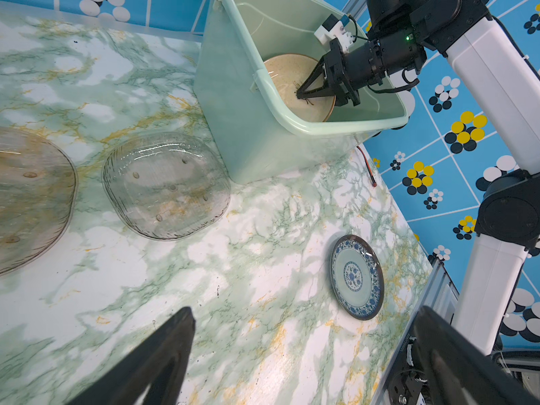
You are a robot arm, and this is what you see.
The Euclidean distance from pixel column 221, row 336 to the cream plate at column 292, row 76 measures 39.3 centimeters.
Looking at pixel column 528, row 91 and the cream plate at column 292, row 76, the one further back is the cream plate at column 292, row 76.
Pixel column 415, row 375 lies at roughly 40.9 centimeters from the camera.
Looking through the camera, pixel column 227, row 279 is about 34.3 centimeters away.
